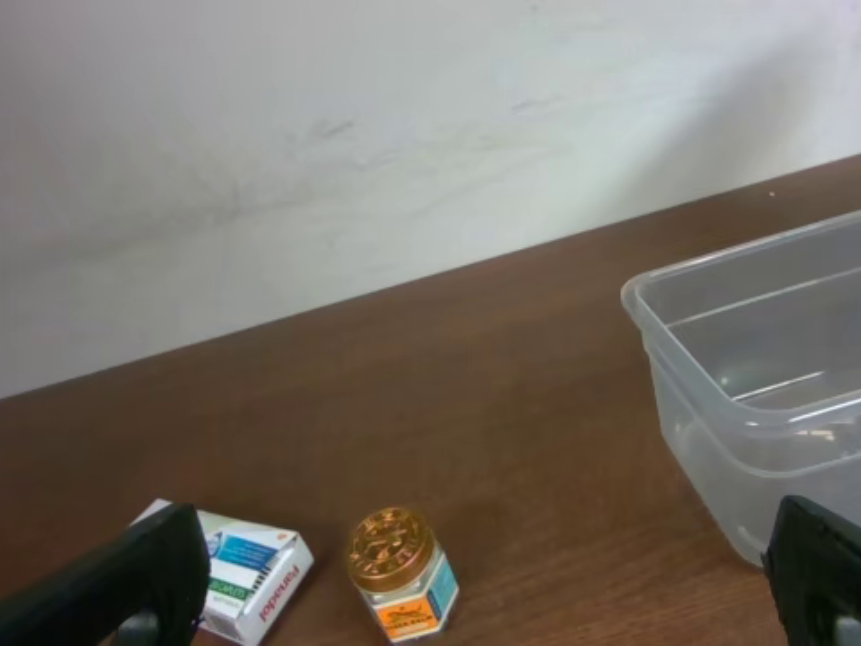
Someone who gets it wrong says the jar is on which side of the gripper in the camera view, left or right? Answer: Right.
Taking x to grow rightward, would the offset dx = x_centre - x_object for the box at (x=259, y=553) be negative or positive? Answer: Positive.
